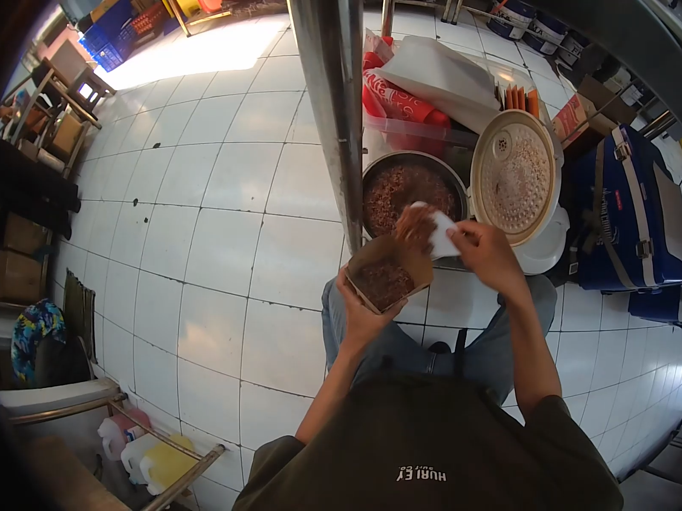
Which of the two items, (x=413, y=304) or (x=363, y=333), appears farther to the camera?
(x=413, y=304)

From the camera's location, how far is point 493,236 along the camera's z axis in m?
0.30

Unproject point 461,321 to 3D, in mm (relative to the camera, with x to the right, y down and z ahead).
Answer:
(404, 228, 803)

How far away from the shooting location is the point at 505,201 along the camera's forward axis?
405mm

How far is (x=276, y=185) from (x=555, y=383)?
0.98 metres

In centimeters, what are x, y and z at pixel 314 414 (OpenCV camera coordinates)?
(-5.5, 28.1, 40.3)

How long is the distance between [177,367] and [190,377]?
2.95 inches

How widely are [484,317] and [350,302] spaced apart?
628 millimetres

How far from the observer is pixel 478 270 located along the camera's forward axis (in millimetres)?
319

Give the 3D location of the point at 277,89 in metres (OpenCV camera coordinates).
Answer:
(-0.330, -0.787, 1.048)

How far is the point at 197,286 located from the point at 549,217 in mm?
1063

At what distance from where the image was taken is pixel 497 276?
0.974ft

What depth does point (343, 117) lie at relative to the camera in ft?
0.48

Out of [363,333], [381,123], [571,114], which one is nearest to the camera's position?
[363,333]

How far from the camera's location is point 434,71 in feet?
1.50

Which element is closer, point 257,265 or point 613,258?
point 613,258

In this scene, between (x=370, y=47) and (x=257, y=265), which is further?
(x=257, y=265)

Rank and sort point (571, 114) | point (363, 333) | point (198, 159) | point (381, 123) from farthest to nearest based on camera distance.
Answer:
point (198, 159)
point (571, 114)
point (381, 123)
point (363, 333)

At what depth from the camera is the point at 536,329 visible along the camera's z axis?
0.904 feet

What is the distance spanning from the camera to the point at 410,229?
0.36m

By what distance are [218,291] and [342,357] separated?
630mm

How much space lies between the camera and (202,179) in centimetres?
96.8

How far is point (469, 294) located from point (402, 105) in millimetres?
653
